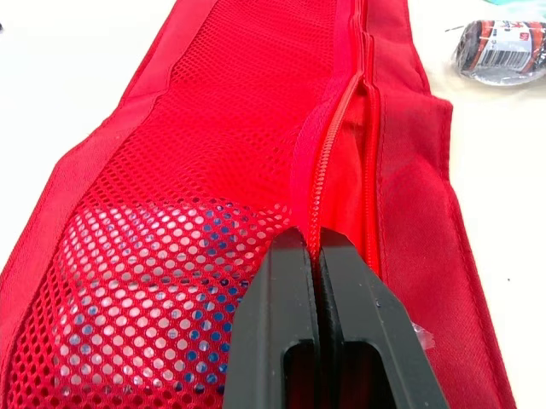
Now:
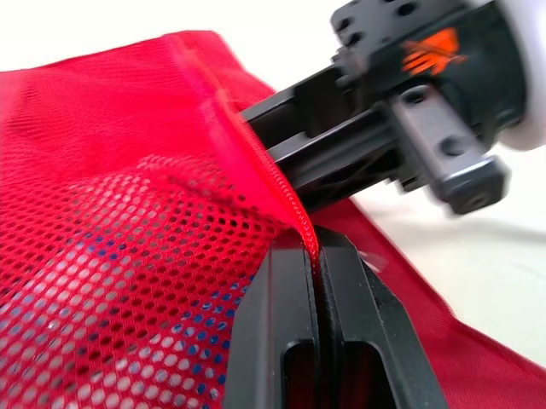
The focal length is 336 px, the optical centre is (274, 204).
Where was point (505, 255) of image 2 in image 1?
out of view
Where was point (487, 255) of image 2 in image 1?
out of view
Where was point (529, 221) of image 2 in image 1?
out of view
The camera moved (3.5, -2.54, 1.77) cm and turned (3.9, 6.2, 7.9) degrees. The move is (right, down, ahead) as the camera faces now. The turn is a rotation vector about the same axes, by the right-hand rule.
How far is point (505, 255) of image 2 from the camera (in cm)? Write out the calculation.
Match in image 1: out of view, so can't triangulate
Estimated depth ≈ 13.9 cm
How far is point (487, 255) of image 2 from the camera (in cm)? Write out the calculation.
Match in image 1: out of view, so can't triangulate
Estimated depth ≈ 13.9 cm
